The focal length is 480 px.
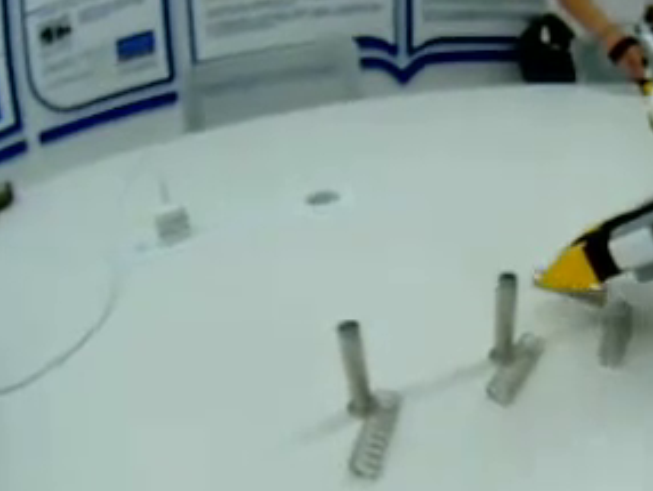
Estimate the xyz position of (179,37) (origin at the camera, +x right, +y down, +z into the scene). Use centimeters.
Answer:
(-70.7, -91.0, 196.2)

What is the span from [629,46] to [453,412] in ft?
4.088

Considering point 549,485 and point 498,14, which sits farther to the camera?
point 498,14

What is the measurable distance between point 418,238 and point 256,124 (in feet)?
2.233

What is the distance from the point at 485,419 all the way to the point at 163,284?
31.3 centimetres

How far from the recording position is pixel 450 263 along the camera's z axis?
1.275ft

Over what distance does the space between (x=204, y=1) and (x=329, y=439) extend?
2125mm

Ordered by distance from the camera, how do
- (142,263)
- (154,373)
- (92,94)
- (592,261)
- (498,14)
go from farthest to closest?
(498,14), (92,94), (142,263), (154,373), (592,261)

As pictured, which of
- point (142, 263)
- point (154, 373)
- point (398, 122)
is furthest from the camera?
point (398, 122)

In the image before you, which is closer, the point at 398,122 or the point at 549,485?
the point at 549,485

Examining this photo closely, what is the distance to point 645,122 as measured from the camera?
81.1 centimetres

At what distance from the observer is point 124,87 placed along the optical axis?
198.4 cm

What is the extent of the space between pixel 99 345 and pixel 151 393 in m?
0.093

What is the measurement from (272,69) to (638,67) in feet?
3.122

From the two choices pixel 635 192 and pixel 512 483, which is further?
pixel 635 192

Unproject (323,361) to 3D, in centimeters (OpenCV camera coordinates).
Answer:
(-0.4, 7.3, 30.4)

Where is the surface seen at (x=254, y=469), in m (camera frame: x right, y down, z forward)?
(-0.044, 0.114, 0.235)

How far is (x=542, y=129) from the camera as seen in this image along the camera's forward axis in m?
0.771

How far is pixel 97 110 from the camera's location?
1988 millimetres

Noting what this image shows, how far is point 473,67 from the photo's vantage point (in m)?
2.401

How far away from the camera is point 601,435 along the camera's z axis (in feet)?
0.680

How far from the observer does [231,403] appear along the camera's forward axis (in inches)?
11.11

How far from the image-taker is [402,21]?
2.198 m
